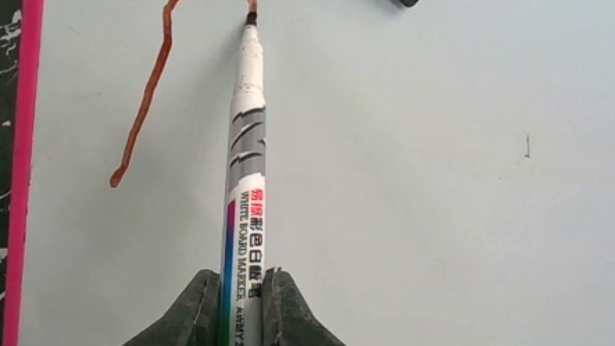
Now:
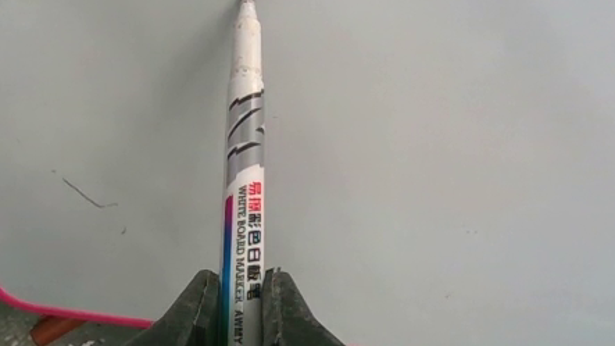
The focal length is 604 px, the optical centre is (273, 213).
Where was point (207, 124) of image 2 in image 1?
hidden
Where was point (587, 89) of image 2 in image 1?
[520, 261]
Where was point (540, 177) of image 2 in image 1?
[492, 329]
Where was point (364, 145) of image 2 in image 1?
[352, 317]
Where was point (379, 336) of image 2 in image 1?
out of view
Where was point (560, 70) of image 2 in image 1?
[498, 249]
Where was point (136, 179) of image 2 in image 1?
out of view
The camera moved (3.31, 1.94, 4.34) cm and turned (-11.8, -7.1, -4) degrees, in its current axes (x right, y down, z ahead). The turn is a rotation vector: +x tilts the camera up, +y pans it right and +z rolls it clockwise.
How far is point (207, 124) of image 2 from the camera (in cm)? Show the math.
In image 1: hidden, so can't triangulate
Depth by eye ≈ 21.3 cm
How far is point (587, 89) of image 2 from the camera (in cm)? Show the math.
In image 1: (520, 261)
Lens distortion: small
Corrected for the turn = (520, 261) rotated by (11.8, 7.1, 4) degrees = (613, 156)
Disparity in y = 156 - 89 = 67 px
Pixels from centre = 156 - 213 = -57 px
Depth = (focal length · move down - pixels from centre · move ahead) / disparity = (604 · 1.94 - (-57) · 4.34) / 67 = (1171.76 - (-247.38)) / 67 = 1419.14 / 67 = 21.2 cm
